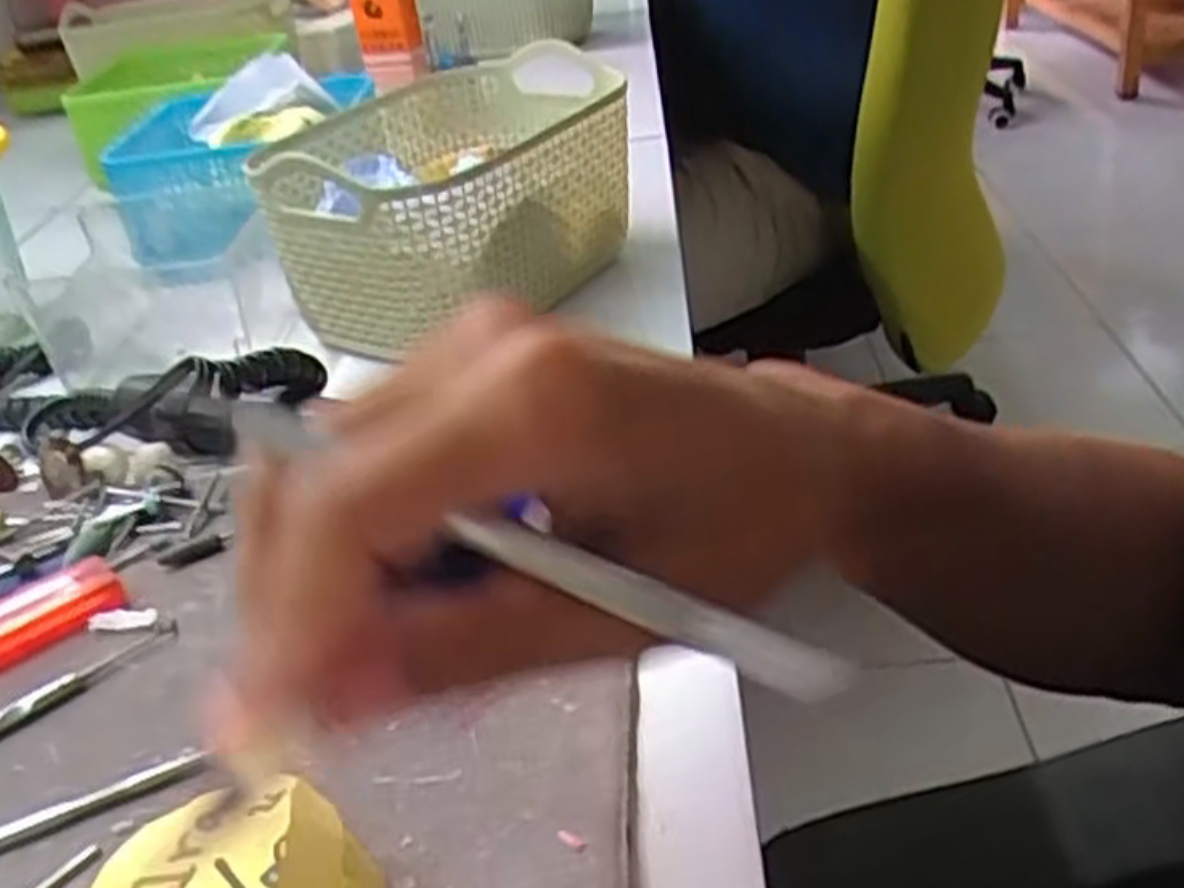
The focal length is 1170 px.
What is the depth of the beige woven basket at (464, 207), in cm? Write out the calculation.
Opposite edges: (279, 262), (628, 144)
Real size ≈ 16.8 cm
Size in pixels = √((628 - 279)² + (262 - 144)²) = 368 px
Distance from the camera = focal length × real size / size in pixels = 1170 × 16.8 / 368 = 53.4 cm
